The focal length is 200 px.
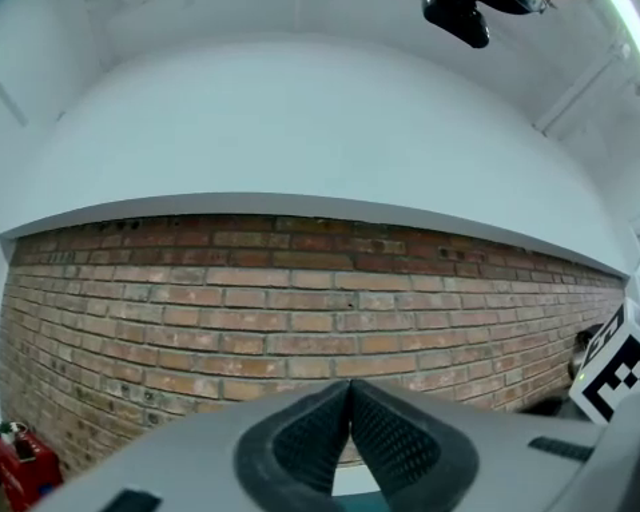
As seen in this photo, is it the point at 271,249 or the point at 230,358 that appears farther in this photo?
the point at 271,249

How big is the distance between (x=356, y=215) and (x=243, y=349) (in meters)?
0.456

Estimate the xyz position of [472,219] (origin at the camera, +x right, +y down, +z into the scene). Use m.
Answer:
(0.448, -0.121, 0.505)

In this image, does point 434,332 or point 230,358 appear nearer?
point 230,358

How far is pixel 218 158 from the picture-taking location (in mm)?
510

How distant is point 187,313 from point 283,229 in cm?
35.2

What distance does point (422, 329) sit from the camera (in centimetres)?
50.2

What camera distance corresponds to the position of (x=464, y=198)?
0.535m

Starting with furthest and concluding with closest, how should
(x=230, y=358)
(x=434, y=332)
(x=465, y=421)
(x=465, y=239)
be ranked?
1. (x=465, y=239)
2. (x=434, y=332)
3. (x=230, y=358)
4. (x=465, y=421)

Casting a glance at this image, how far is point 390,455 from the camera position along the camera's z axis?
5.8cm

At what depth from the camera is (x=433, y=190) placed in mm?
528

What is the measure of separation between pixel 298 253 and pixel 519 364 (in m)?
0.877

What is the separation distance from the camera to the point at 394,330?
1.634 ft

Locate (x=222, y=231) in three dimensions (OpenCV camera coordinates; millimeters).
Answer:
(-287, -75, 581)

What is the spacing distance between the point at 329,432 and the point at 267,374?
0.434m

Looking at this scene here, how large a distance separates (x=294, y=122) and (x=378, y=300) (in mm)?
596

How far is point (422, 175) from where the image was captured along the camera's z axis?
21.53 inches

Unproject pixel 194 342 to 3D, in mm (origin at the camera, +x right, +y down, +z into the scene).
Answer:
(-329, 212, 454)

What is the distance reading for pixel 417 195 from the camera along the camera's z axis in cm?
51.1

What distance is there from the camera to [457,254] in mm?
609

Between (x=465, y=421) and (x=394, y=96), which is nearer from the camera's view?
(x=465, y=421)

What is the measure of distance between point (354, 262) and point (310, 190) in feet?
0.757

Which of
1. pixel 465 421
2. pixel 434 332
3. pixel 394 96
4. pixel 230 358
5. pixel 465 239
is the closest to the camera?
pixel 465 421
